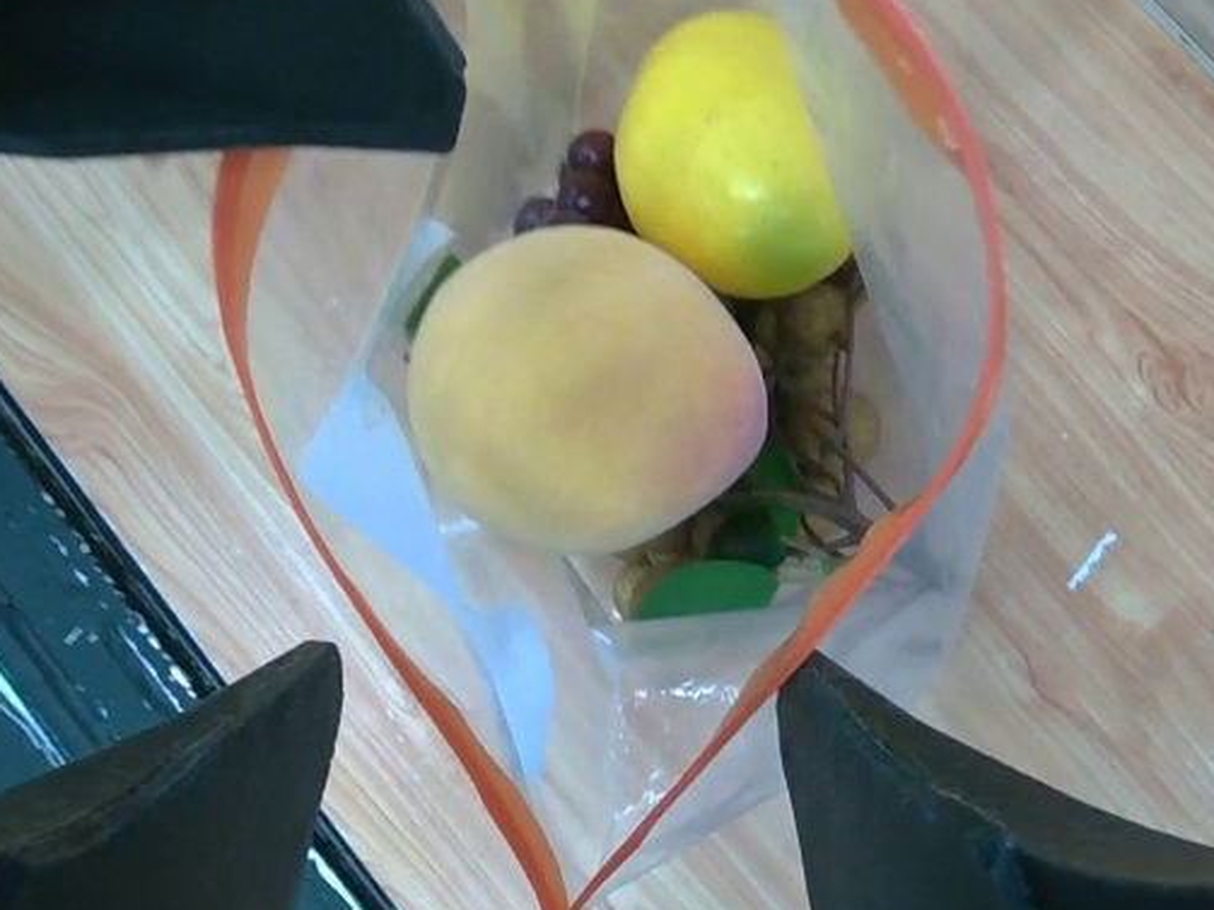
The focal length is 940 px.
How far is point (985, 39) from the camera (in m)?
0.363
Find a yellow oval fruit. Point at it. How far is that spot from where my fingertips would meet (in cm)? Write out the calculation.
Where the fingertips would meet: pixel (555, 670), depth ≈ 14.9 cm
Yellow oval fruit: pixel (718, 160), depth ≈ 21.5 cm
Forward = object depth − fingertip depth = 21.5 − 14.9 = 6.6 cm
Right of the fingertips ≈ 3.4 cm
Down from the fingertips ≈ -10.8 cm
Total distance = √(forward² + right² + down²) = √(6.6² + 3.4² + (-10.8)²) = 13.1 cm
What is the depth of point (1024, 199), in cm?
35.8
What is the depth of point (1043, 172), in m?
0.358
